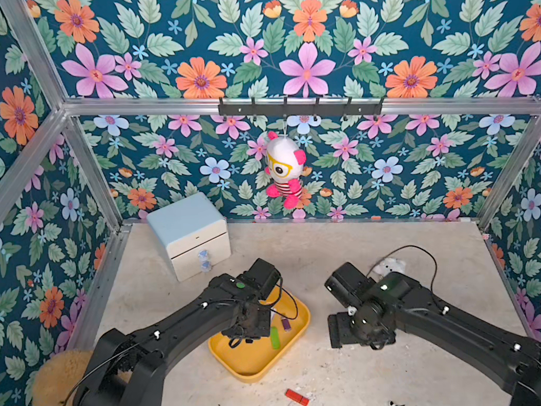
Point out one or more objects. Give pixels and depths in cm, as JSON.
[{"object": "red capped usb drive", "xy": [304, 402], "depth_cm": 87.2}, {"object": "white mini drawer cabinet", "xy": [187, 226], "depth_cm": 100.2}, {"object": "pink white hanging doll", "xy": [287, 168], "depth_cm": 99.0}]
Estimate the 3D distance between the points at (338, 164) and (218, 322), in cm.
68.4
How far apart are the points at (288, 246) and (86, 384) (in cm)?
76.7
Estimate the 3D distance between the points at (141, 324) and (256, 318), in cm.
42.2
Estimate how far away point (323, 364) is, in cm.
93.2
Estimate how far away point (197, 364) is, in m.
0.935
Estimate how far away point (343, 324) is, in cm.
76.4
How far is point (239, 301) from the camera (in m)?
0.623
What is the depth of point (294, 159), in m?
0.980
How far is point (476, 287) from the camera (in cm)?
108.4
